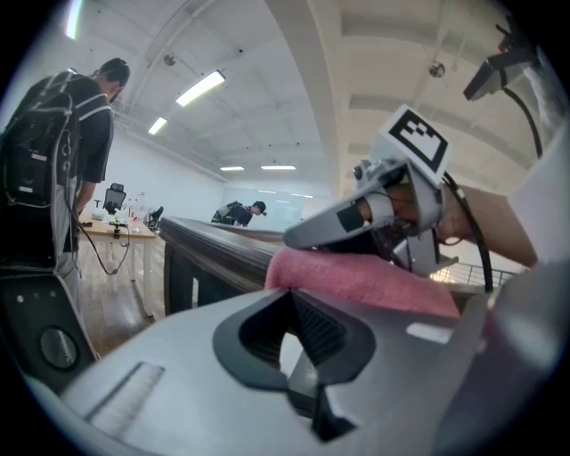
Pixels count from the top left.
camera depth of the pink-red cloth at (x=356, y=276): 101 mm
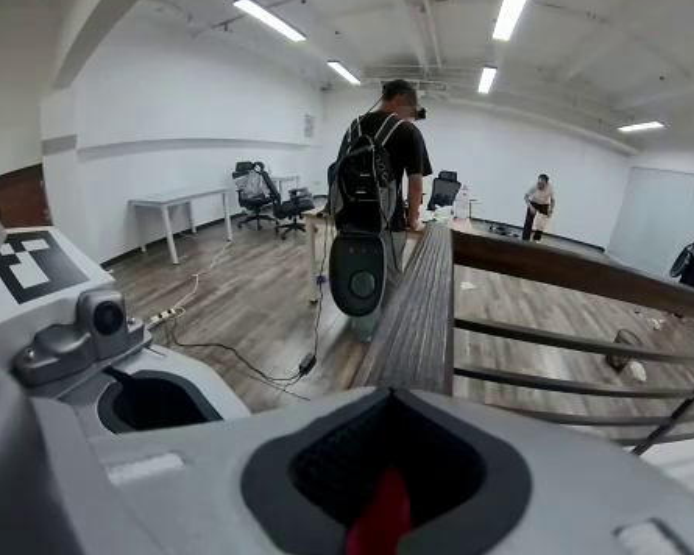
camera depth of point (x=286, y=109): 4259 mm
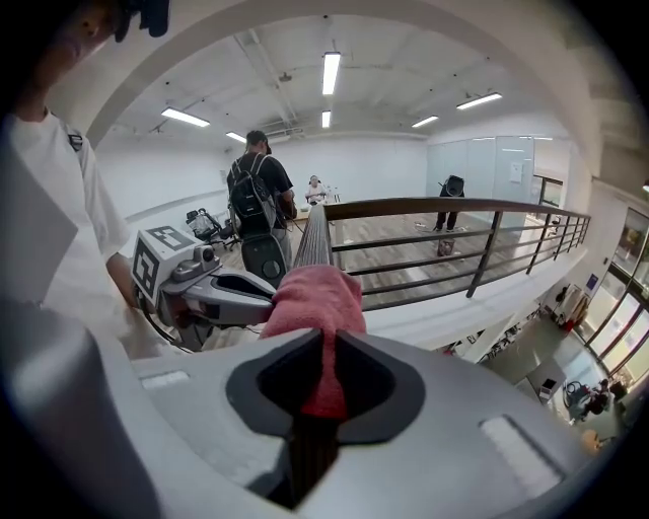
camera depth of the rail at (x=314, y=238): 329 mm
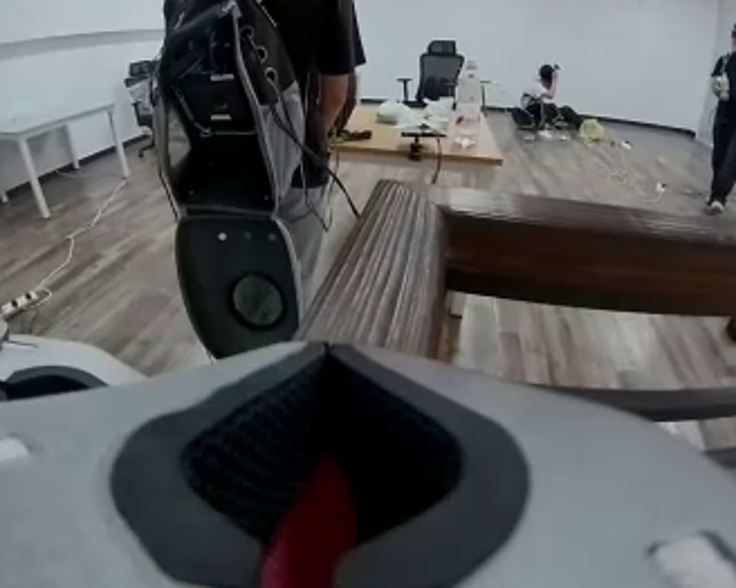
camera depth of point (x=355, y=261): 197 mm
